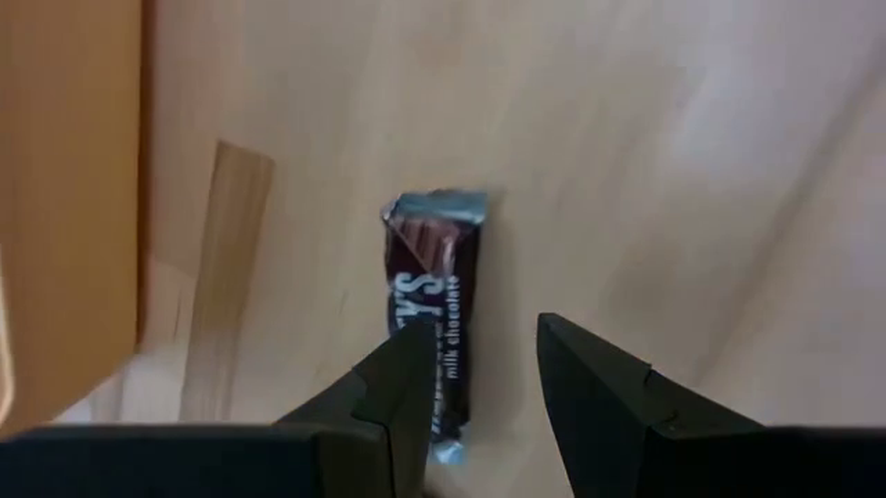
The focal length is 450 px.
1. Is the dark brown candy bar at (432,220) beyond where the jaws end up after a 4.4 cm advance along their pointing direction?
no
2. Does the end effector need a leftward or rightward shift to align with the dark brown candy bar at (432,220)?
Left, that's it.
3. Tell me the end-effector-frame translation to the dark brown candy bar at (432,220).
Shift 1.4 cm left, 2.1 cm up and 2.6 cm forward.
